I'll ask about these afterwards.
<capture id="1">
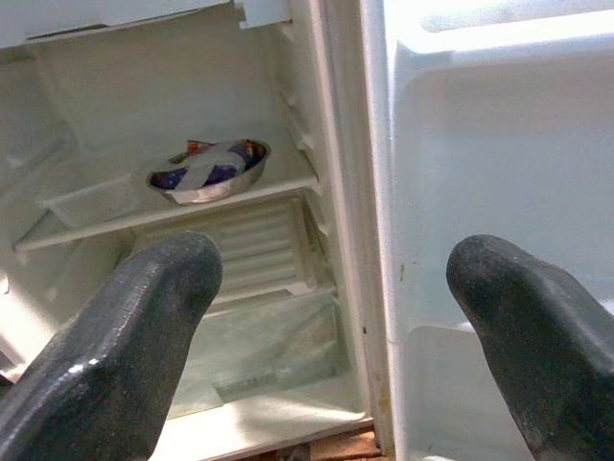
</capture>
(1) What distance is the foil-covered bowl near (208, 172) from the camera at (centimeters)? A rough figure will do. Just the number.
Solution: 50
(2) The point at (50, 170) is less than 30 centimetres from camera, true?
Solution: no
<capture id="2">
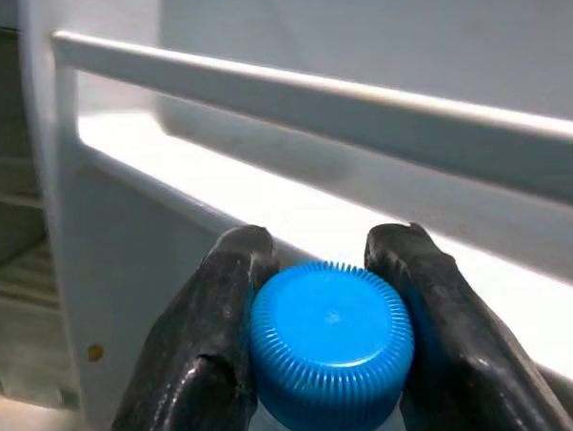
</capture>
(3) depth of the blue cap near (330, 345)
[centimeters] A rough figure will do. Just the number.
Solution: 6
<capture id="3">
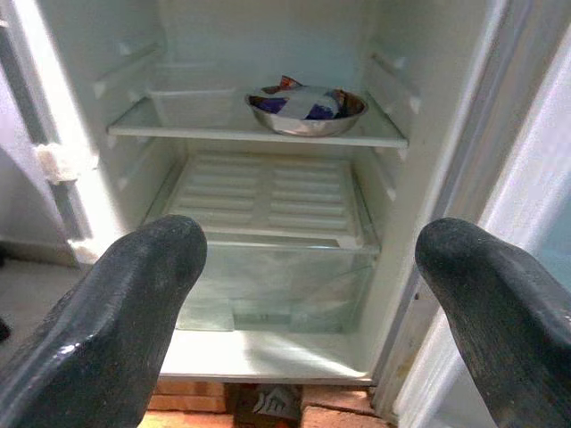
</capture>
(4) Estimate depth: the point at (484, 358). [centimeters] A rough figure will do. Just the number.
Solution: 8
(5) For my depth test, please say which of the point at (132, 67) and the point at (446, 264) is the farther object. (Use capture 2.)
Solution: point at (132, 67)
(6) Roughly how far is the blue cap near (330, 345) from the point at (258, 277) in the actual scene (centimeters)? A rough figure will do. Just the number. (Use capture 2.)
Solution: 2
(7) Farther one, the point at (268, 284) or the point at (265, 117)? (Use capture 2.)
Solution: point at (265, 117)
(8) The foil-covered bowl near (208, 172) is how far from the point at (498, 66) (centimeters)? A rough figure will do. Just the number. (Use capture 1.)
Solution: 37
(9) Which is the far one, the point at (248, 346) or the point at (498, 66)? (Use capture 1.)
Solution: point at (248, 346)
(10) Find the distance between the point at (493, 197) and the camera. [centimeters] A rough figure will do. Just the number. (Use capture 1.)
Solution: 30
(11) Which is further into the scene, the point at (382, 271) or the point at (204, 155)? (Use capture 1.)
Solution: point at (204, 155)
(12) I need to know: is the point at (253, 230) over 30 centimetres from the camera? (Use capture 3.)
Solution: yes
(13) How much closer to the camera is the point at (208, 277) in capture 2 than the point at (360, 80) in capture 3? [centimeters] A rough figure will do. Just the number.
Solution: 61
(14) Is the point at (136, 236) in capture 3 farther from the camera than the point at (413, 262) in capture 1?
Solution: no
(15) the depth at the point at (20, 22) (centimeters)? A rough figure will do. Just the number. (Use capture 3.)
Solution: 32
